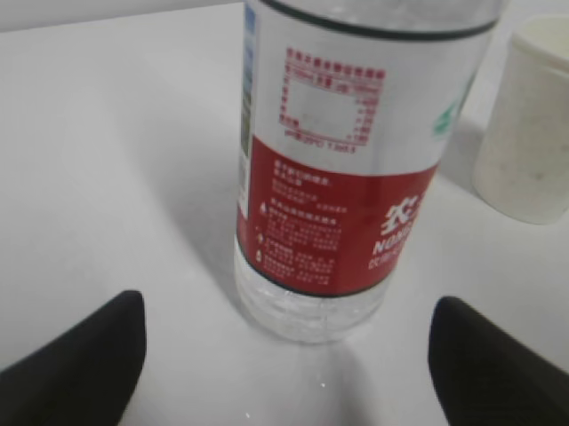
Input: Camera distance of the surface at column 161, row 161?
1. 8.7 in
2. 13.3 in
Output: 1
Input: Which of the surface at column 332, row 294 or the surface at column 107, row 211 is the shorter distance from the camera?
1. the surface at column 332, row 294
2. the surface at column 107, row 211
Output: 1
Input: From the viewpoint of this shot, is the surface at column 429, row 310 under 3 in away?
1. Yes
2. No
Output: 2
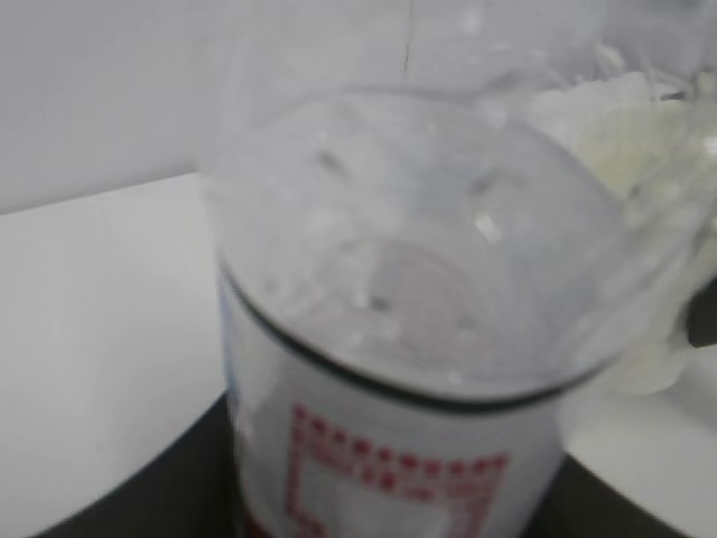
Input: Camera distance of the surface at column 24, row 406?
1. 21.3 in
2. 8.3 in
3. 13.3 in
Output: 2
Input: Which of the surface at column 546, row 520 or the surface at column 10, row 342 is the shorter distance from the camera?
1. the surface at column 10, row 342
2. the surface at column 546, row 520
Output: 2
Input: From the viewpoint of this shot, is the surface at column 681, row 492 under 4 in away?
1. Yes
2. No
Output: 2
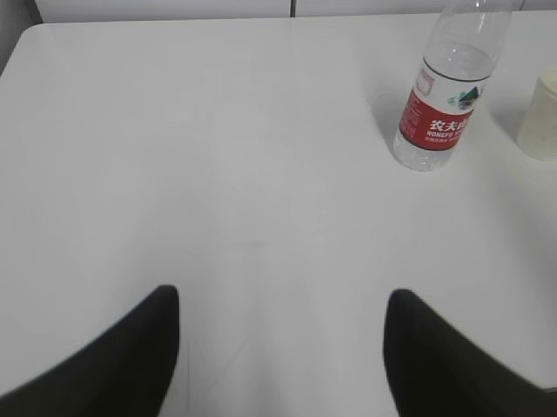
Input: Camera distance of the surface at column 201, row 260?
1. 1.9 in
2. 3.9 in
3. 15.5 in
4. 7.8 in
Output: 3
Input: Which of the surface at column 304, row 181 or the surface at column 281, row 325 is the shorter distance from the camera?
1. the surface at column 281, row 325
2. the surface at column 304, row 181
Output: 1
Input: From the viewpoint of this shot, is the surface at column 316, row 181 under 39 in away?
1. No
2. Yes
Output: 2
